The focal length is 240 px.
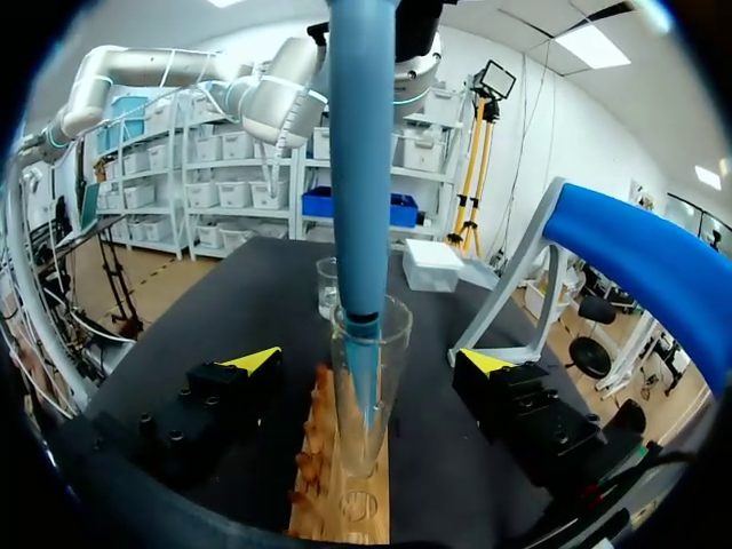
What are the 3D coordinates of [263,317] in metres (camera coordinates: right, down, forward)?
(-0.172, 0.080, 0.353)

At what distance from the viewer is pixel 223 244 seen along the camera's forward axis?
6.658ft

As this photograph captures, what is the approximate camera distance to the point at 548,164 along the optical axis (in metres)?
1.966

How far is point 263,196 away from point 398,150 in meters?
1.103

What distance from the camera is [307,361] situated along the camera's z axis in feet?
0.950

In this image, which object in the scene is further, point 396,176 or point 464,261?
point 396,176

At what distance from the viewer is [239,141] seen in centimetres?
155.2

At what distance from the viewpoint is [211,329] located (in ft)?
0.992

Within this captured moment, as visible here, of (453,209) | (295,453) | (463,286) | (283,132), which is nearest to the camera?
(295,453)

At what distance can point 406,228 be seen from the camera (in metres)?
1.741

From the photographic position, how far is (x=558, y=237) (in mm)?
190

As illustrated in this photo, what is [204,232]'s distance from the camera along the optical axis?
190.1cm

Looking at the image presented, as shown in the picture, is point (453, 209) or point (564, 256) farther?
point (453, 209)

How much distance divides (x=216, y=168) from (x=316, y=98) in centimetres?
251.4

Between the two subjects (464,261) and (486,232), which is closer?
(464,261)

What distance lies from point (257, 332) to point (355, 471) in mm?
272

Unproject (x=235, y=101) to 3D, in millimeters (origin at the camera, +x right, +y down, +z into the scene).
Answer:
(-234, -286, 292)

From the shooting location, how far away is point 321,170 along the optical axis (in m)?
2.105

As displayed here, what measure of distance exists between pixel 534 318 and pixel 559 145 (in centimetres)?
197.3

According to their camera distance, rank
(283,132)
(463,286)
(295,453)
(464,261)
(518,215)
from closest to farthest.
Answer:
(295,453)
(283,132)
(463,286)
(464,261)
(518,215)

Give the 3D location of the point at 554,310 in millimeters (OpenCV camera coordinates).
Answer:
(260, 61, 267)

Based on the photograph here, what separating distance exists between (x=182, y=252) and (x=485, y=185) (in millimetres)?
3318

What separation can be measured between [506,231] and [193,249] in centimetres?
323.6
